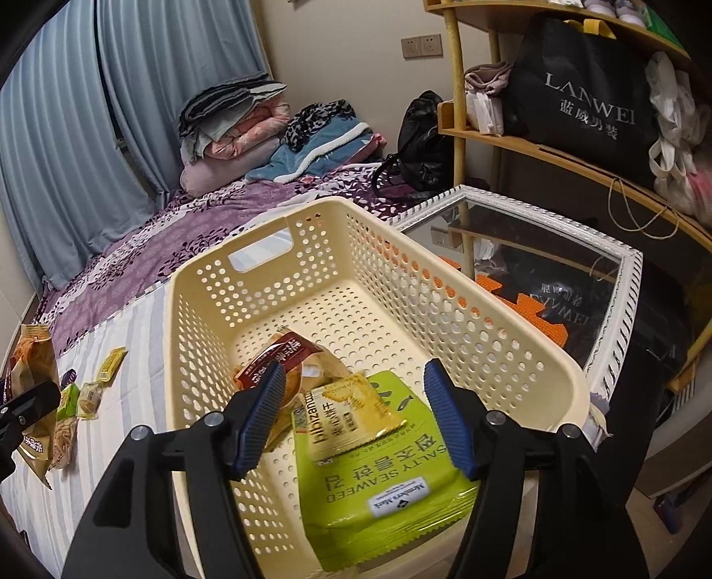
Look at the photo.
[request] the point at [503, 89] or the point at [160, 107] nearer to camera
[reply] Between the point at [503, 89] and the point at [160, 107], the one that comes first in depth is the point at [503, 89].
[request] Work out how far the green seaweed pack seen at [383, 485] is from the camera's viewpoint.
[reply] The green seaweed pack seen at [383, 485] is at a depth of 97 mm.
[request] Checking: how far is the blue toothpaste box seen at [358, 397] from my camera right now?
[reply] The camera can't see the blue toothpaste box from here.
[request] Quick check: how far is the point at [278, 259] from the basket seen at [321, 214]?
[reply] The real-world distance between the point at [278, 259] and the basket seen at [321, 214] is approximately 66 mm.
[request] From this vantage point, how far off is the wooden shelf seen at [556, 154]?
[reply] Seen from the camera, the wooden shelf seen at [556, 154] lies at a depth of 360 mm.
[request] What's the range from the camera to the yellow biscuit packet seen at [347, 413]?
[reply] The z-distance from the camera to the yellow biscuit packet seen at [347, 413] is 153 mm.
